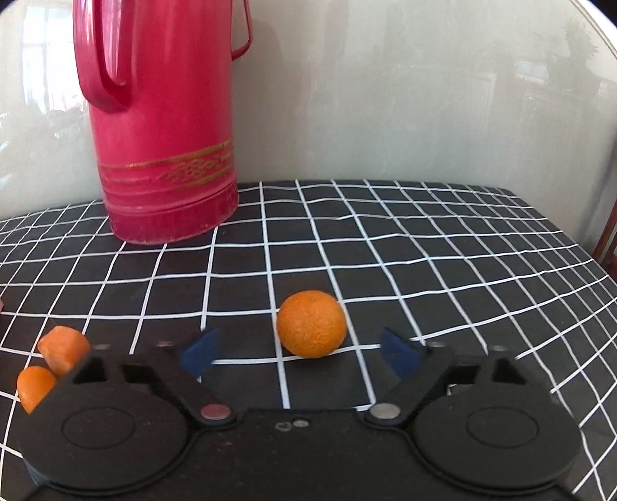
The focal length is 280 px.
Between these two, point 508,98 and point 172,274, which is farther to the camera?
point 508,98

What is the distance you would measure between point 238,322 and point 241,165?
9.63 inches

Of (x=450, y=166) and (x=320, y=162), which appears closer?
(x=320, y=162)

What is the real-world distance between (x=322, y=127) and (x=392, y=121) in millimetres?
101

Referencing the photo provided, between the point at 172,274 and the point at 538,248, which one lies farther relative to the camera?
the point at 538,248

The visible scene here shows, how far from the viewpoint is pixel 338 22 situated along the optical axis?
260 millimetres

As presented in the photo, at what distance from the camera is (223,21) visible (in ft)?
0.554

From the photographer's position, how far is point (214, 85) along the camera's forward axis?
0.199m

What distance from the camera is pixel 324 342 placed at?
0.143 meters

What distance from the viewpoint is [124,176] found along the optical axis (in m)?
0.200

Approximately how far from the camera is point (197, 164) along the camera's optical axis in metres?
0.221

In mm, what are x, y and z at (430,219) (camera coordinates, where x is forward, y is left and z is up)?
(300, -145, 47)

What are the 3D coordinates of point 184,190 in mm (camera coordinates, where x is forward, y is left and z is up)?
(223, 99, 60)

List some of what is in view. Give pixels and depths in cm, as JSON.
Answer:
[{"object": "checked tablecloth", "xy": [444, 251], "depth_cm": 25.0}, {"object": "mandarin", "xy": [311, 323], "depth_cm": 14.2}, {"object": "red thermos", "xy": [162, 127], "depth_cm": 18.6}]

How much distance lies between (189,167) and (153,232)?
0.216 feet

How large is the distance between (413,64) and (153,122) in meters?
0.333

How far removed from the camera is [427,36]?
0.275 m

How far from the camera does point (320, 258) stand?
0.231m
